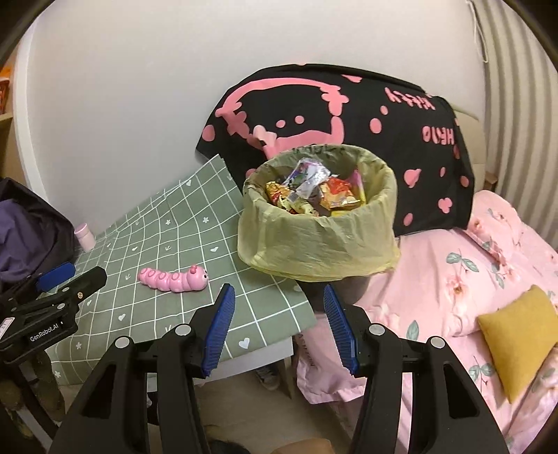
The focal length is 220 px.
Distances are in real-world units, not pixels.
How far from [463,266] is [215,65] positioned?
2.810ft

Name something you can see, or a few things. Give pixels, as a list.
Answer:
- yellow cushion (519, 331)
- pink floral bed (470, 279)

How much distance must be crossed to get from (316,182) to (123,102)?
500 mm

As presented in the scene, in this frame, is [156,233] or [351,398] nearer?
[351,398]

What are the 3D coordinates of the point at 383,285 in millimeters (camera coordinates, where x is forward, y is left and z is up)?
(435, -233, -113)

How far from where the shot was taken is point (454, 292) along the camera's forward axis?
0.40 metres

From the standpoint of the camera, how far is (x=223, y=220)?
0.45m

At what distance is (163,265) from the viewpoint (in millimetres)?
362

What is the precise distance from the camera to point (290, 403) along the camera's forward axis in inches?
29.71

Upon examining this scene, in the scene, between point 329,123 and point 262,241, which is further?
point 329,123

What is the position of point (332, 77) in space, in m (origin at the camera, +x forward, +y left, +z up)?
(0.459, -0.145, 0.426)

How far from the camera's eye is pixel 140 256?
15.34 inches

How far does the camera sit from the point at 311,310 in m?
0.28

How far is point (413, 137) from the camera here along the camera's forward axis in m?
0.53

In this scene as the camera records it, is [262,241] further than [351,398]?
No

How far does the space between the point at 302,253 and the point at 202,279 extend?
0.16 metres

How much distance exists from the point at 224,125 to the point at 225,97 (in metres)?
0.07

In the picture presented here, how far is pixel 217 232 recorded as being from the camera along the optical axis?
1.423ft
